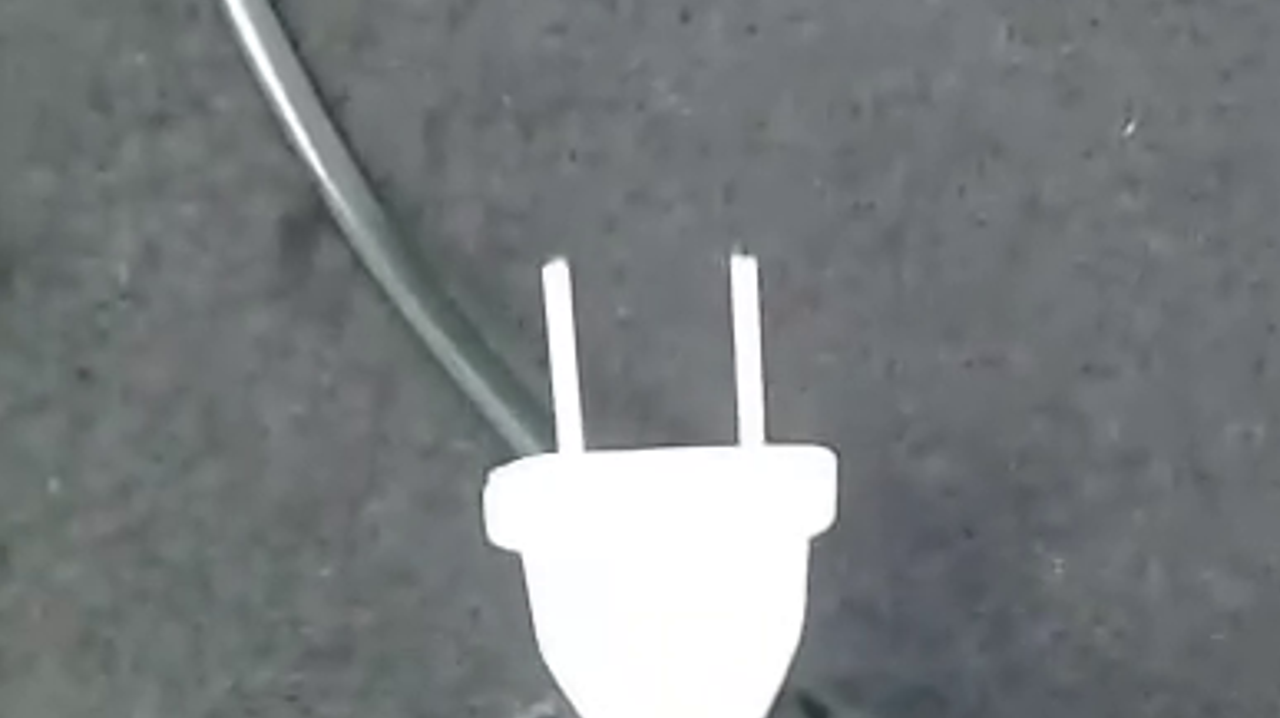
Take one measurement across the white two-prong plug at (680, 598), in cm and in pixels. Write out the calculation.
Real size ≈ 2.2 cm
Endpoints: (527, 566), (802, 625)
Size in the image = √((802 − 527)² + (625 − 566)²) = 281 px
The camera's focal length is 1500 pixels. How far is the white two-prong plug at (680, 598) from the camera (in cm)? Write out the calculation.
Depth = focal length × real size ÷ size in the image = 1500 × 2.2 ÷ 281 = 11.7 cm
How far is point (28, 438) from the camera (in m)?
0.15
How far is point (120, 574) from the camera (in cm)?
15.2
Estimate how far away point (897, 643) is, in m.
0.16
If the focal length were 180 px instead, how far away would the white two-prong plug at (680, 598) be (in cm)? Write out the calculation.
Depth = focal length × real size ÷ size in the image = 180 × 2.2 ÷ 281 = 1.4 cm
